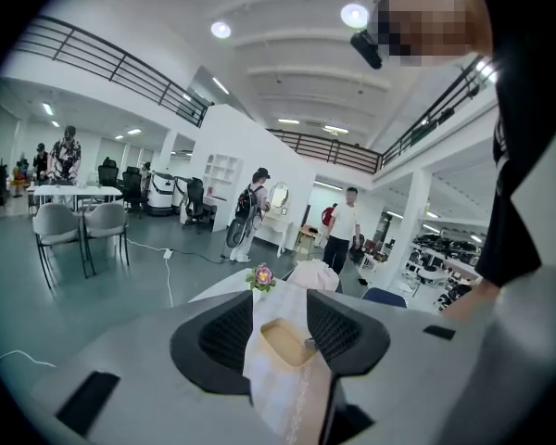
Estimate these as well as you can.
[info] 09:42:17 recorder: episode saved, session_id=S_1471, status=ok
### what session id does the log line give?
the session id is S_1471.

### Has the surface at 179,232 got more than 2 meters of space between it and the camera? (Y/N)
Y

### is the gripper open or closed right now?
the gripper is open, with a clear gap between its two black jaws.

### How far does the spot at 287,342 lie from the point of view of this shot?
0.3 meters

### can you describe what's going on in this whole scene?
it's a wide fisheye view of a big, bright indoor workspace with a high white ceiling and railings along an upper level. a black gripper hovers over a table with a tray and a small flower on it, while a few people stand around in the background. there are also chairs, tables and various equipment spread around the room.

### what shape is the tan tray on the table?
it's roughly rectangular with rounded corners.

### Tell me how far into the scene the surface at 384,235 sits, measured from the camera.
5.2 meters

